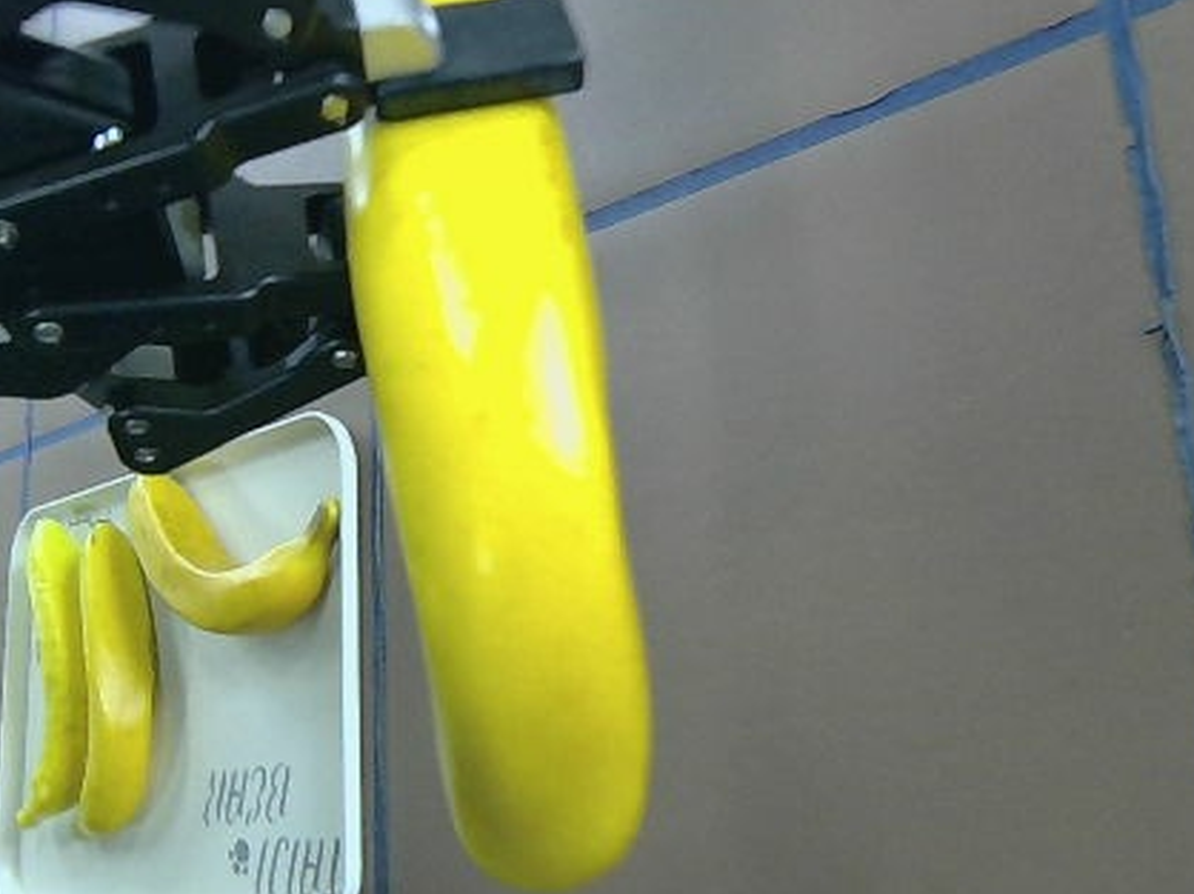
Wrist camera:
Pulling the plate located at column 244, row 838 toward the side edge of the photo it's closest to: left or right?

Left.

Panning which way, right or left, would be a mistake if you want the plate located at column 244, row 838 centred in the shot?

Right.

